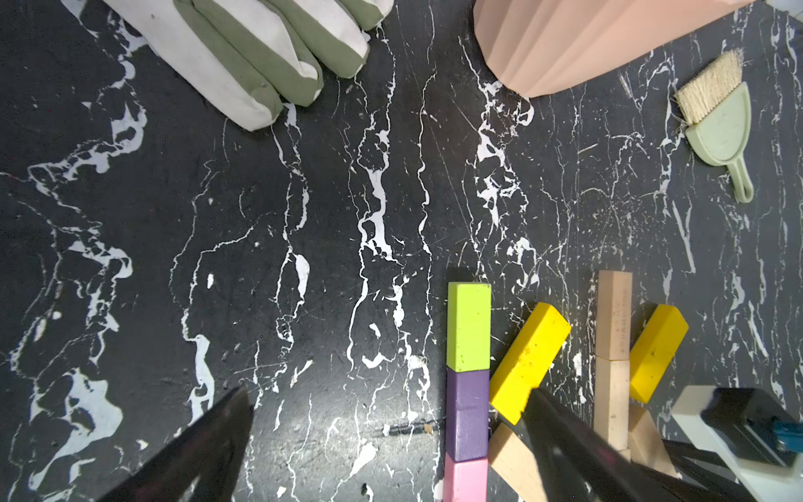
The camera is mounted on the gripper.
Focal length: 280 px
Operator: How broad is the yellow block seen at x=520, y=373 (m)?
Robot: About 0.04 m
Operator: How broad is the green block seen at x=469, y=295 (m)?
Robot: About 0.03 m
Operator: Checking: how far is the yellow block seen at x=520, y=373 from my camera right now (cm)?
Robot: About 22 cm
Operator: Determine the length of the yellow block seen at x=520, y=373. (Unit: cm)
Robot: About 9 cm
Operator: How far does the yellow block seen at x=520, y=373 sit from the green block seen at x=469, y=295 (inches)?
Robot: About 3 in
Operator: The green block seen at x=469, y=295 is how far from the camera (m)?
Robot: About 0.21 m
